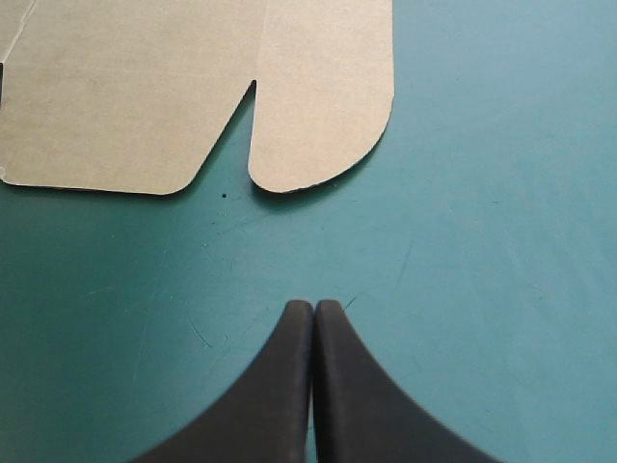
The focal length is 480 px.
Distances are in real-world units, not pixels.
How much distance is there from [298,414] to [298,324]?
31mm

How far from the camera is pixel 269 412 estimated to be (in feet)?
0.235

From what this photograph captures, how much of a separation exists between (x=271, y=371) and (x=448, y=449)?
0.033 meters

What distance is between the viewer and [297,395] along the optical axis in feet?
0.253

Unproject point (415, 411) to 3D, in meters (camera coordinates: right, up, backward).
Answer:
(0.017, -0.031, -0.074)

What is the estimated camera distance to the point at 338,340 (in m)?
0.097

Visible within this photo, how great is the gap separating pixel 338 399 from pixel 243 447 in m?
0.020

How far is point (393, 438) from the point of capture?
0.212ft

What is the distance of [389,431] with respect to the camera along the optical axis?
67 mm

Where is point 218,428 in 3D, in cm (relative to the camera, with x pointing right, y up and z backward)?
(-1.2, -3.0, -6.6)

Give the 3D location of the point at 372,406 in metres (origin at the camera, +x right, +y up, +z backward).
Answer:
(0.010, -0.031, -0.074)

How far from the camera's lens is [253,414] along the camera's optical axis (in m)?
0.071

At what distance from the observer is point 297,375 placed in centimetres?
8.4

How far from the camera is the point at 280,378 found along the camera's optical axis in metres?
0.082

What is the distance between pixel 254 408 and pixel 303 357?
20 mm

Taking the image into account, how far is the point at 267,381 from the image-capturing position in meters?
0.081
